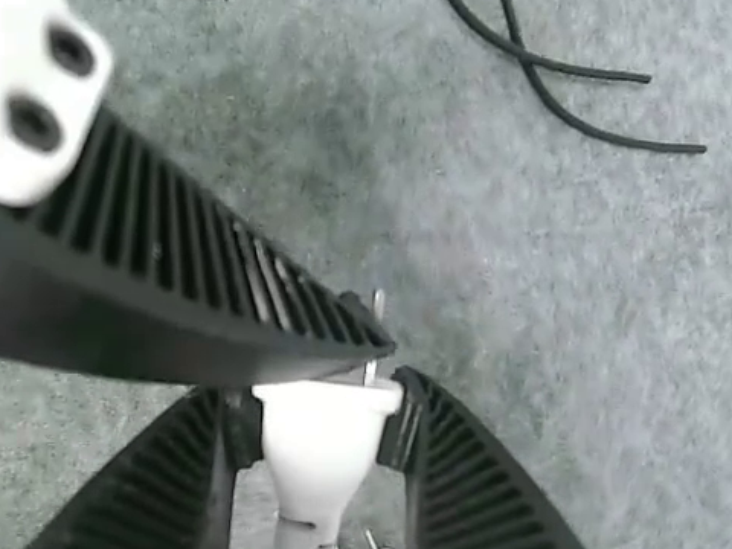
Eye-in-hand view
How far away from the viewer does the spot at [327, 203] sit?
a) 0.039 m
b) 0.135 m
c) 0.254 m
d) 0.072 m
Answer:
c) 0.254 m
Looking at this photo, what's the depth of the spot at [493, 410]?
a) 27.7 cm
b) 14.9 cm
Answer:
a) 27.7 cm
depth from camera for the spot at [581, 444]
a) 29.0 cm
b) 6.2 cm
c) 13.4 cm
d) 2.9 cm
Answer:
a) 29.0 cm
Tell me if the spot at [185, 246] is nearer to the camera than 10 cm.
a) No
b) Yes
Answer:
b) Yes
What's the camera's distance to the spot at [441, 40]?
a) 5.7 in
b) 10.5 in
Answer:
b) 10.5 in
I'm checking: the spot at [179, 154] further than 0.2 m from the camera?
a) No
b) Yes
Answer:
b) Yes
